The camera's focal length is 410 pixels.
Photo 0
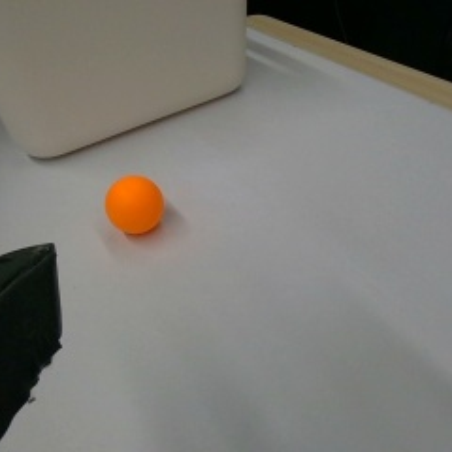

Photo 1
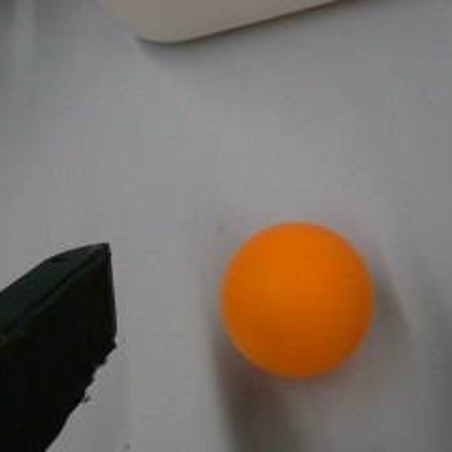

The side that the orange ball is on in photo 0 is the left.
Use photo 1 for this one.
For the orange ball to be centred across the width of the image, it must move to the left.
